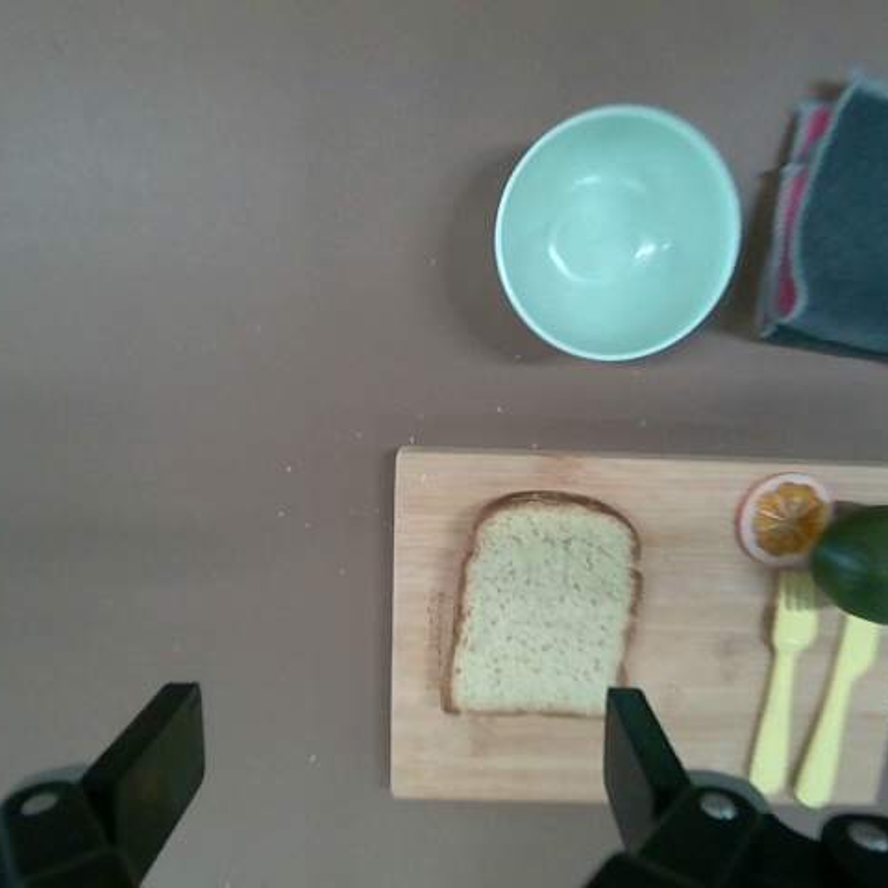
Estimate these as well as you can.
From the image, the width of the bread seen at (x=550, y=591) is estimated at 0.104 m.
